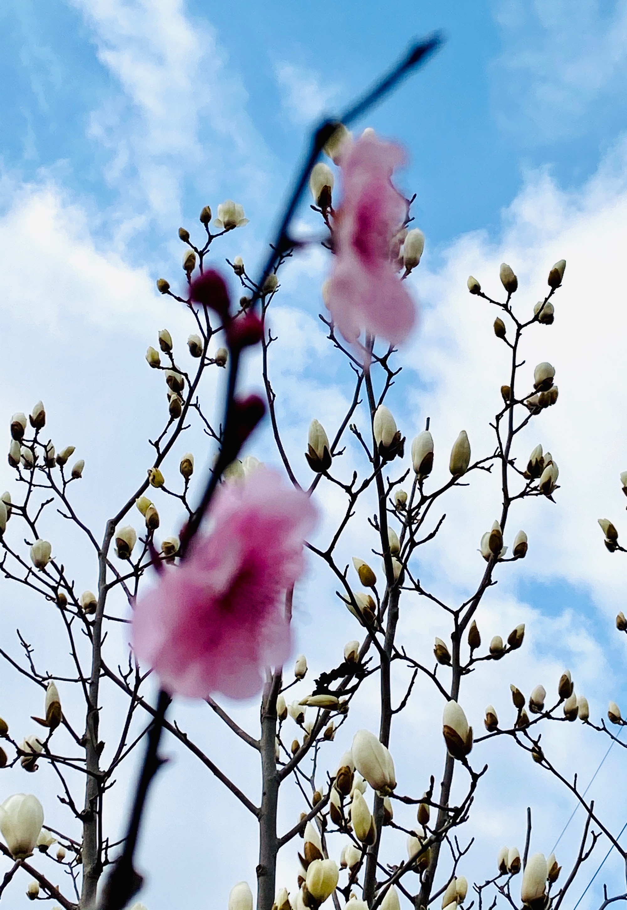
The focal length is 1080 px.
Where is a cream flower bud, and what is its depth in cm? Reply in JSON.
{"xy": [373, 761], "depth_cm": 96.4}
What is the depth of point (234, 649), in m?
0.48
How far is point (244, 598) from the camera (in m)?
0.48
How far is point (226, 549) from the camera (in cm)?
47.5
